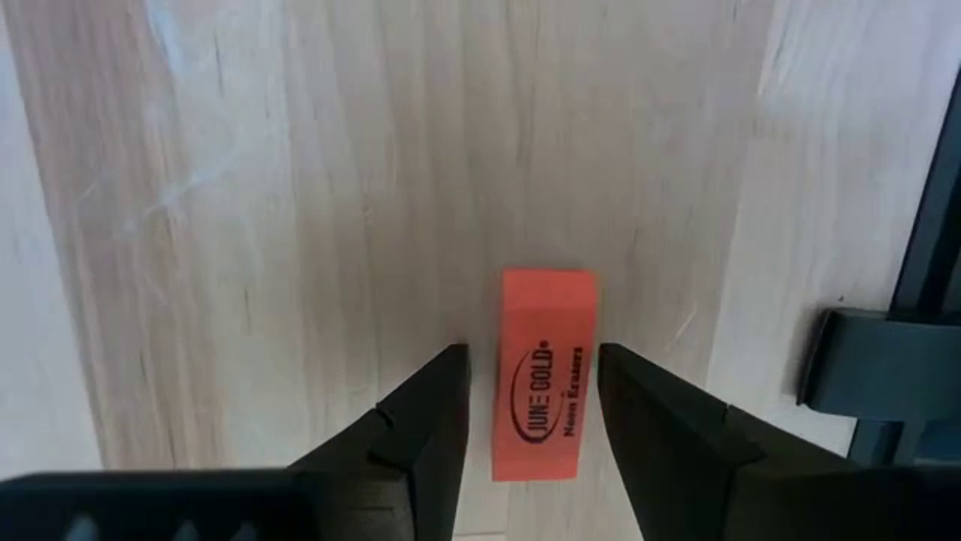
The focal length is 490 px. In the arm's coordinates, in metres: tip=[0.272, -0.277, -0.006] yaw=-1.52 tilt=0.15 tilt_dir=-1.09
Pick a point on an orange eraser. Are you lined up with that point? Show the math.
Orange eraser: pixel (544, 373)
Where the gripper would land: (529, 360)
Error right in the picture ≈ 0.003 m
Error up in the picture ≈ -0.002 m
Picture right, in the arm's axes = (cos(yaw), sin(yaw)) = (cos(-1.52), sin(-1.52)) = (0.051, -0.999)
Picture up, in the arm's axes = (-sin(yaw), cos(yaw)) = (0.999, 0.051)
Move = error right · picture right + error up · picture up = 0.003 · (0.051, -0.999) + (-0.002) · (0.999, 0.051) = (-0.002, -0.003) m
Goal = tip + move = (0.272, -0.277) + (-0.002, -0.003) = (0.270, -0.280) m
Distance to move = √((-0.002)² + (-0.003)²) = 0.004 m
Lined up (within 0.02 m)? 0.004 < 0.02, so yes
